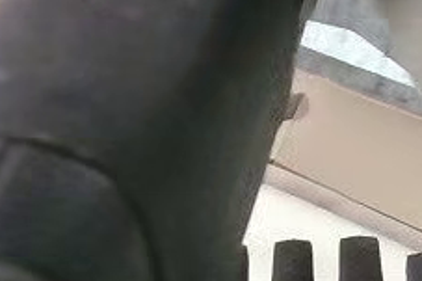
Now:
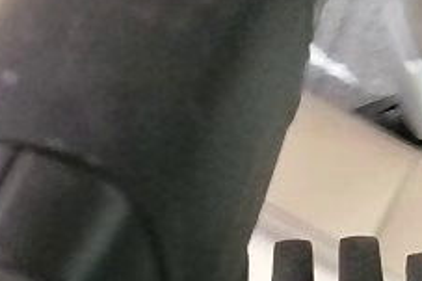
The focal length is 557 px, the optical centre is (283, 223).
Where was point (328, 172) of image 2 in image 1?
out of view
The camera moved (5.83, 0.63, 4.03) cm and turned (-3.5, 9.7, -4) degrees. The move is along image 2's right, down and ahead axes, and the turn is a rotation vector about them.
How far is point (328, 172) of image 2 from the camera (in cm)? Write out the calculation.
Match in image 1: out of view, so can't triangulate
Depth by eye ≈ 40.3 cm
